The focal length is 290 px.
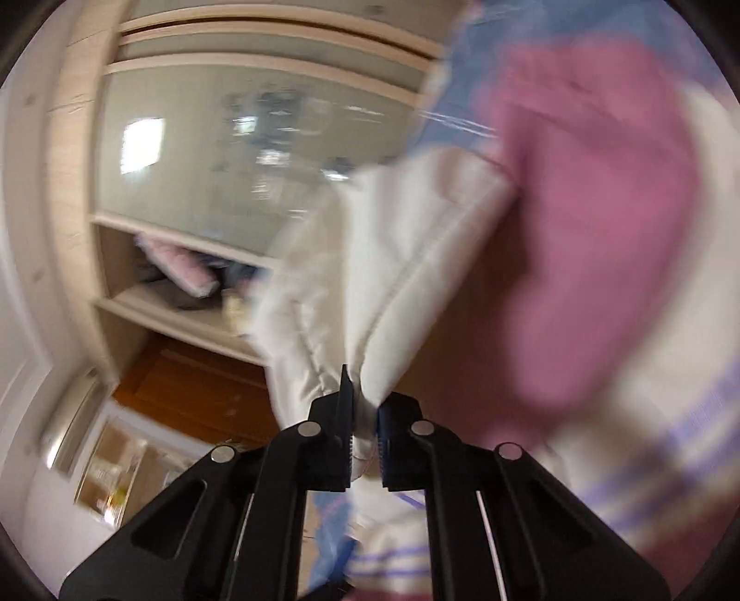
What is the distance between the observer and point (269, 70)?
2.289ft

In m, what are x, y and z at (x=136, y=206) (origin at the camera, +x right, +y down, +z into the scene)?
(-1.050, -0.431, 0.937)

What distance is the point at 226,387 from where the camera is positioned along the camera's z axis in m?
2.019

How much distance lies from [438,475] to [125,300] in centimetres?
192.4

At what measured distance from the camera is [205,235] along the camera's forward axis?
3.437ft

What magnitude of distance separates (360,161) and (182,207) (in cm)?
75.7

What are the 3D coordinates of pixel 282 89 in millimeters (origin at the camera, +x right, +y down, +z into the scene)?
(-285, -723, 749)

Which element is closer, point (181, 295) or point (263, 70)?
point (263, 70)

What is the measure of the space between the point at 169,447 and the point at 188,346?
3.130 feet

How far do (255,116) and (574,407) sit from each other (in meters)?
1.104

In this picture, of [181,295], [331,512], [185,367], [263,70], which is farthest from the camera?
[185,367]

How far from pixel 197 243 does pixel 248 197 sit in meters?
0.323

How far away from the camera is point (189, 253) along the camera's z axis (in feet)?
3.895

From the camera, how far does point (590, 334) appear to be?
105 mm

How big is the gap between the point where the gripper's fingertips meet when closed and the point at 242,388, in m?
2.280

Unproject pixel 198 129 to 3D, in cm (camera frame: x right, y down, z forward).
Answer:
(-63.3, -64.8, 79.2)

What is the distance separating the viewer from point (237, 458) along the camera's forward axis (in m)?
0.061

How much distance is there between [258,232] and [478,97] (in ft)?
3.052

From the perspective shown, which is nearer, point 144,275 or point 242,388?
point 144,275

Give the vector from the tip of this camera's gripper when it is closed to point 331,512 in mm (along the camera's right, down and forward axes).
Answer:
(-72, 399, 339)

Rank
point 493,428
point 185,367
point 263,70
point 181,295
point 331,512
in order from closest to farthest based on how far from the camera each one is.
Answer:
point 493,428
point 331,512
point 263,70
point 181,295
point 185,367

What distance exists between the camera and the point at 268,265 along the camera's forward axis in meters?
1.123

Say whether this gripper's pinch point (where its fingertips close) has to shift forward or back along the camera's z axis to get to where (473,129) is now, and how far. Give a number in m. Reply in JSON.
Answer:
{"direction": "forward", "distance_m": 0.249}

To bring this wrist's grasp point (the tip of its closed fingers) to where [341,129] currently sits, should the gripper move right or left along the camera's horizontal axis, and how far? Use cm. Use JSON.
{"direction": "left", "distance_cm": 8.5}

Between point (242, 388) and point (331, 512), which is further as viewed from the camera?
point (242, 388)

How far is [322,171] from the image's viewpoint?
0.936m

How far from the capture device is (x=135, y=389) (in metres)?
1.611
